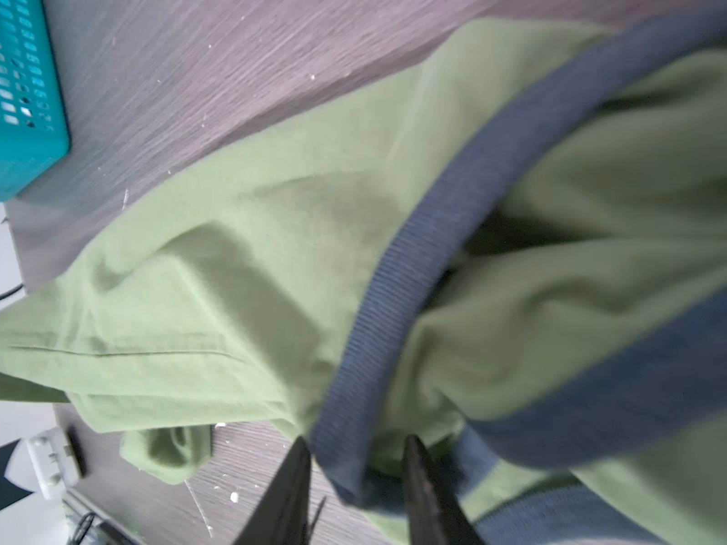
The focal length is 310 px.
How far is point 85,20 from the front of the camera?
0.290 m

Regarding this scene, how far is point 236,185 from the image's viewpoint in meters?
0.154

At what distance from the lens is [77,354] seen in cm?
21.4

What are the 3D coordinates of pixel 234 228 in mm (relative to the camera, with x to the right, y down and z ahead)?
(-63, -20, 150)

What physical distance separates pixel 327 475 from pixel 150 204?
176 millimetres

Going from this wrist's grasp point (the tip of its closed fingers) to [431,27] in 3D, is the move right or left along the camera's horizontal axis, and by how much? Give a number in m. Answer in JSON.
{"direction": "right", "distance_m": 0.025}

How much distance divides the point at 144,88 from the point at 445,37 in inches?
9.84

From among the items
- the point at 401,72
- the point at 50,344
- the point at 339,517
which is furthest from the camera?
the point at 50,344

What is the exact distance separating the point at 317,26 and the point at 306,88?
0.026m

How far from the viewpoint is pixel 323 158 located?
0.435 feet

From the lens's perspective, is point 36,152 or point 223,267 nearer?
point 223,267

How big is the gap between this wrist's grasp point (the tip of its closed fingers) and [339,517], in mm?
141

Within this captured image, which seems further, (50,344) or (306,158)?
(50,344)

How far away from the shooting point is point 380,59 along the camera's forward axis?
0.133 metres

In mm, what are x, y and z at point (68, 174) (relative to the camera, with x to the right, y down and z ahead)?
(-356, -110, 375)

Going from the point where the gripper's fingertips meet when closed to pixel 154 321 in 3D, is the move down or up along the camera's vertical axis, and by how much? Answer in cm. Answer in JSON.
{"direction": "up", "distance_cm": 2.5}

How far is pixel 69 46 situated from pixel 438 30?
16.17 inches

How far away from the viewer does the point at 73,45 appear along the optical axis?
12.39 inches

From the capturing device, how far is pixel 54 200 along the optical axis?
420 mm

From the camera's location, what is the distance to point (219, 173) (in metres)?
0.157

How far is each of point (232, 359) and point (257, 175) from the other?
0.275 ft

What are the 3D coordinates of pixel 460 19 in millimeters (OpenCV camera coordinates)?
(36, -88, 113)

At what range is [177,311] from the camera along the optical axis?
164 millimetres

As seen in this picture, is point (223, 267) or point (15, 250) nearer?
point (223, 267)

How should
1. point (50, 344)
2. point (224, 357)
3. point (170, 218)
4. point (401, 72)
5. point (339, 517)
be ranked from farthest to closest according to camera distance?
point (50, 344) → point (339, 517) → point (170, 218) → point (224, 357) → point (401, 72)

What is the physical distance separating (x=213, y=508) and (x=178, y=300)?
24.3 cm

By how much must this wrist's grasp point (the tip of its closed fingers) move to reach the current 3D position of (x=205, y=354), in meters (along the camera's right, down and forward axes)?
(-0.084, -0.011, 0.065)
